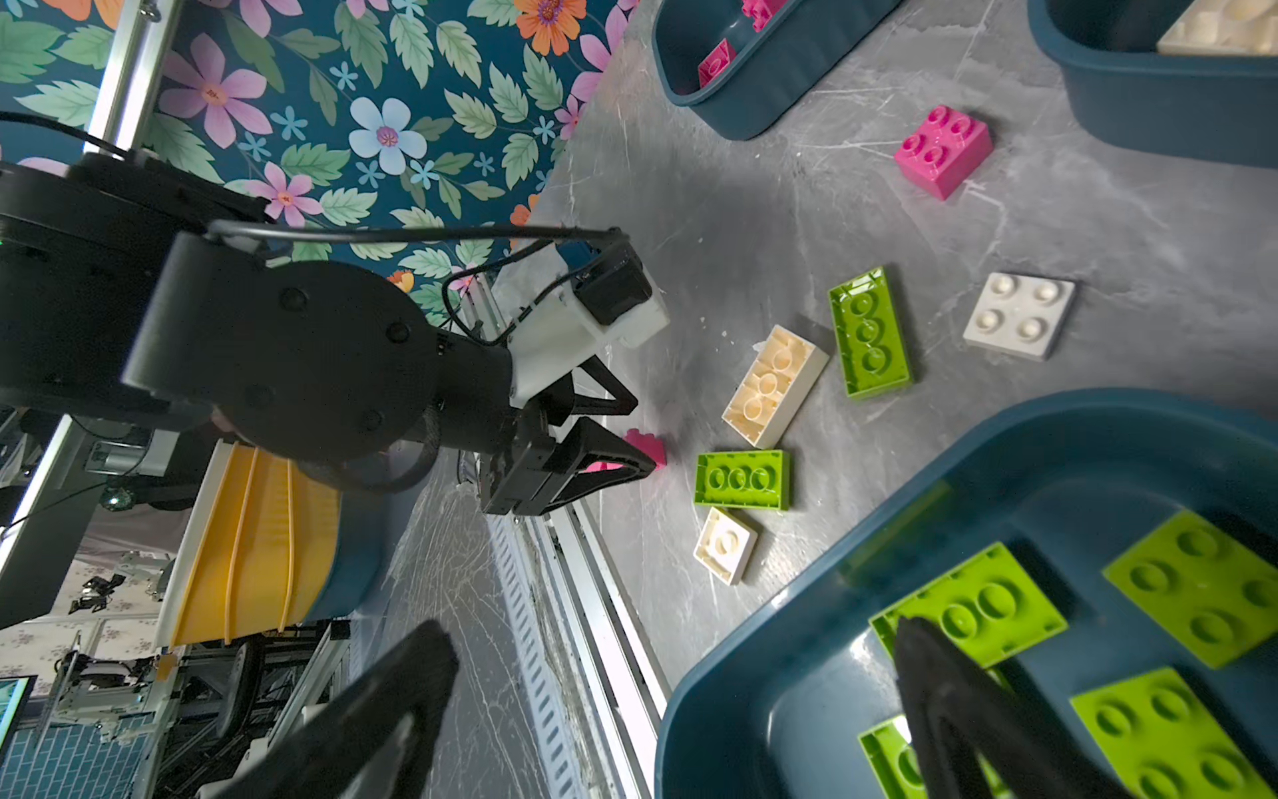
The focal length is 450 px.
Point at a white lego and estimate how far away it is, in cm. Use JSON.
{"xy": [1022, 306], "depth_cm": 19.7}
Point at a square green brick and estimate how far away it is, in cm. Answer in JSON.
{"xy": [987, 603], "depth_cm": 17.8}
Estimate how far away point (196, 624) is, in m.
0.55
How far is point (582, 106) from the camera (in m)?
0.69
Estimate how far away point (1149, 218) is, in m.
0.18
